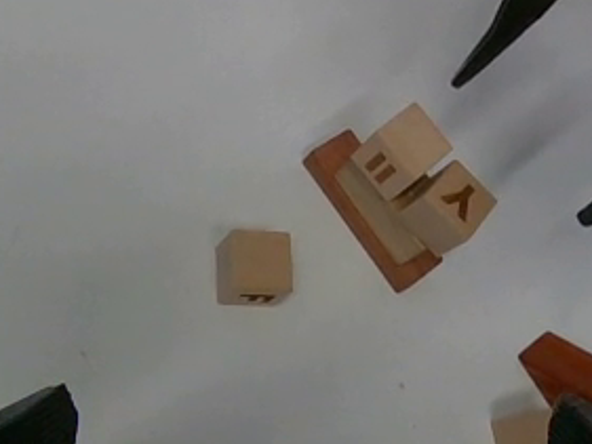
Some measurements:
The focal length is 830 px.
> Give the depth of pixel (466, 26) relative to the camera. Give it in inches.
21.0 in
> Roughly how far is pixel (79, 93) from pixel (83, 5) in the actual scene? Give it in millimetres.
50 mm
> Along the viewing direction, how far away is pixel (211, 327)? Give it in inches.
16.0 in
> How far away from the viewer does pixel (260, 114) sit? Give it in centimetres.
45.8 cm
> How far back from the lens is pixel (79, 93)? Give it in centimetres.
42.4 cm
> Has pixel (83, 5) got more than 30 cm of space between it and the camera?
Yes
